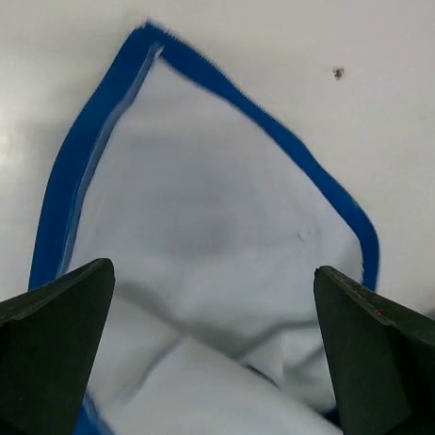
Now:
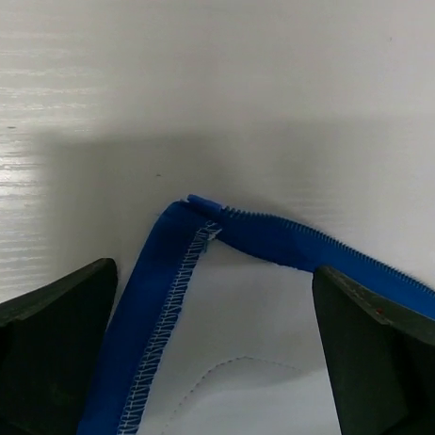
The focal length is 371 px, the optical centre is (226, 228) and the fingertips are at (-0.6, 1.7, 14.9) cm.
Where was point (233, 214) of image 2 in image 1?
[171, 37]
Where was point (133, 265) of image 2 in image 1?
[105, 71]
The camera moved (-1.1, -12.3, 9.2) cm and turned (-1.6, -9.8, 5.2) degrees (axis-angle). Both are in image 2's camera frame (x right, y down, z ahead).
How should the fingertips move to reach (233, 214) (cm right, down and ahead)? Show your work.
In image 1: (171, 37)
Lens distortion: small
With the camera's turn undone = (171, 37) rotated by (1.6, 9.8, -5.2) degrees = (217, 30)
Disparity in y = 30 - 214 = -184 px
Pixels from centre = 30 - 228 = -198 px
Depth = (focal length × move down - pixels from centre × move ahead) / disparity = (371 × (-12.3) - (-198) × 9.2) / (-184) = (-4563.3 - (-1821.6)) / (-184) = -2741.7 / (-184) = 14.9 cm
Right of the camera = (x - centre x) × depth / focal length = (233 - 226) × 14.9 / 371 = 0.3 cm
Down from the camera = (y - centre y) × depth / focal length = (214 - 228) × 14.9 / 371 = -0.6 cm
From the fingertips = (right, down, depth) - fingertips = (0.3, -0.6, 14.9) - (-0.6, 1.7, 14.9) = (0.9, -2.3, 0.0) cm
Would the fingertips close on that exact spot? no
